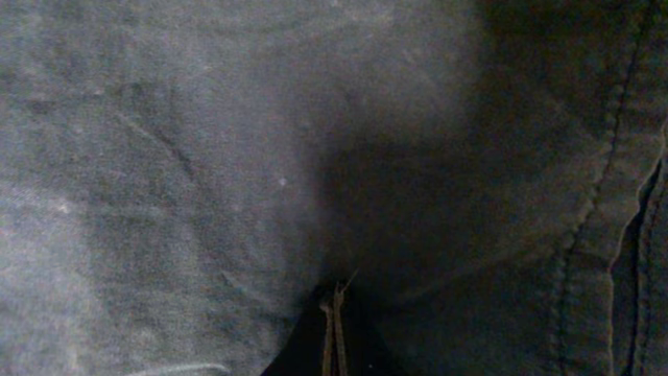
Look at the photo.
- How far from the camera would you say the spot at pixel (108, 355) is, in centimeters?
- 10.8cm
- Check: the spot at pixel (595, 44) nearer than 20cm to camera?
- yes
- Say whether the spot at pixel (85, 226) is located less than 4.8cm from the camera that shot this.
- no
- So how far away from us is the spot at pixel (458, 297) in this picture, in centimeters?
- 9.5cm
- Depth reading at the spot at pixel (362, 126), in centimeters?
- 9.1cm
- At what distance from the camera does the spot at pixel (161, 45) appear, in centimeters?
- 9.3cm
